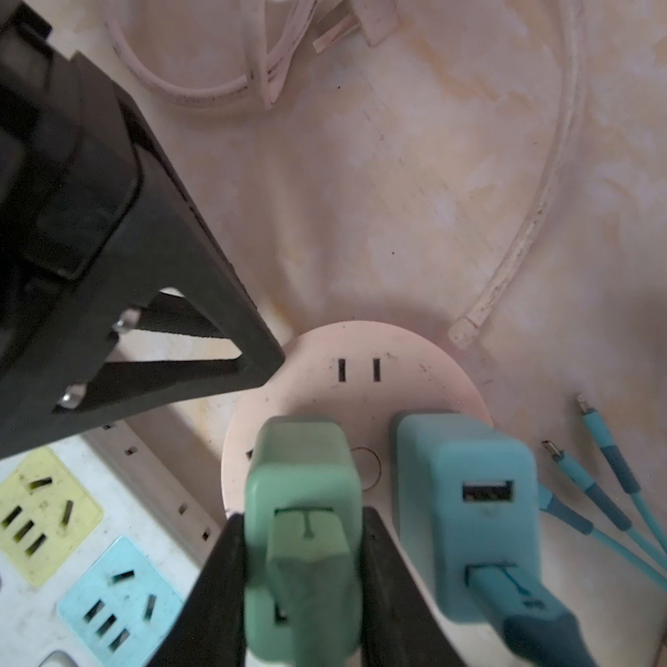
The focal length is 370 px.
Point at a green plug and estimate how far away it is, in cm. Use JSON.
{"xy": [304, 491], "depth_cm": 7.8}
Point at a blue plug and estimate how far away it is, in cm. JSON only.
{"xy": [466, 479], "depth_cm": 9.0}
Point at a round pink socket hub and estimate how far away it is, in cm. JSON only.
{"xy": [414, 376], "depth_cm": 13.5}
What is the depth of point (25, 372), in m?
0.069
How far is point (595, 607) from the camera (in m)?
0.157
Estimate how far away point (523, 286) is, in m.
0.168
